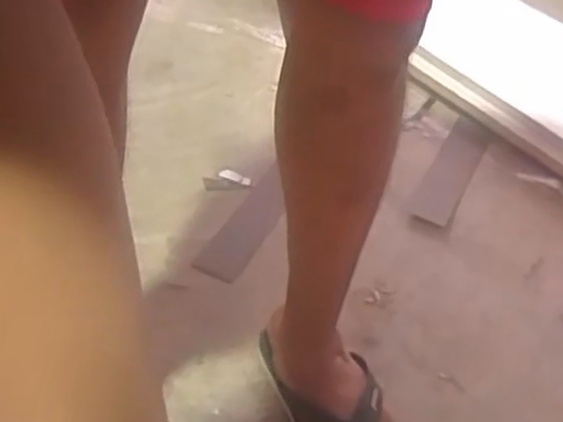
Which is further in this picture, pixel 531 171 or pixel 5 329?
pixel 531 171

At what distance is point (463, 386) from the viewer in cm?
89.0

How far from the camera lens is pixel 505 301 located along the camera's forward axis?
3.236 feet

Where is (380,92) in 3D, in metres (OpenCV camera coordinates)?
(0.078, -0.094, 0.591)

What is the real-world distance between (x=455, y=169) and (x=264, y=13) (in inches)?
21.31

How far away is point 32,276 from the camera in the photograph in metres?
0.232

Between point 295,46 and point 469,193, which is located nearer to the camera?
point 295,46

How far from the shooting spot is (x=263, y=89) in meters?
1.240

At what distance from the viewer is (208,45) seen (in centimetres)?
139.3

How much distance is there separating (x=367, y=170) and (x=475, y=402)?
37.5 centimetres

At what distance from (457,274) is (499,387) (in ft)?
0.616

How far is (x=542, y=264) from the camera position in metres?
1.014

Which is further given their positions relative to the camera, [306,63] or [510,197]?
[510,197]

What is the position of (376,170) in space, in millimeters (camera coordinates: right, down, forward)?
(82, -36, 646)

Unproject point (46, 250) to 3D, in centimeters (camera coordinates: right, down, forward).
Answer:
(-7.5, 1.3, 23.7)

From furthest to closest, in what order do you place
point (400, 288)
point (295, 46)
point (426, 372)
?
point (400, 288)
point (426, 372)
point (295, 46)

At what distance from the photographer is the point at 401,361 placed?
2.949 ft

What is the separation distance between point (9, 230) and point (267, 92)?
3.381ft

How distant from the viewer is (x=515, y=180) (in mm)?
1151

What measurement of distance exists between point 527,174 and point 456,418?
0.475 m

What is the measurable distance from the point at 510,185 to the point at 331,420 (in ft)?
1.837

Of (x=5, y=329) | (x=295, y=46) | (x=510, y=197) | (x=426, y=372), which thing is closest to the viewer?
(x=5, y=329)

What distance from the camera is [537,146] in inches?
46.96
